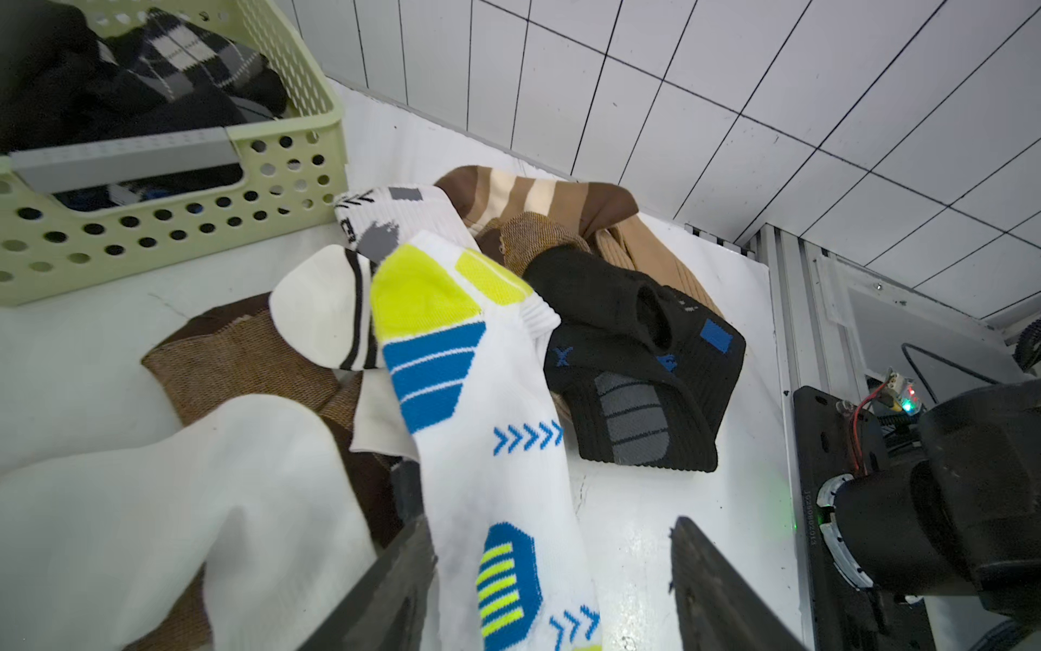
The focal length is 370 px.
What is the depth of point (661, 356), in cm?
22.6
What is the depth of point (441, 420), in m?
0.15
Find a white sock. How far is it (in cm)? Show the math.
Pixel: (381, 215)
Edges: (343, 229), (458, 214)
Size in pixels = √((458 − 343)² + (229 − 214)²) = 116 px
True size ≈ 7.2 cm
Depth = focal length × true size / size in pixels = 370 × 7.2 / 116 = 23.0 cm
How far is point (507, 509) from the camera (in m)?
0.16
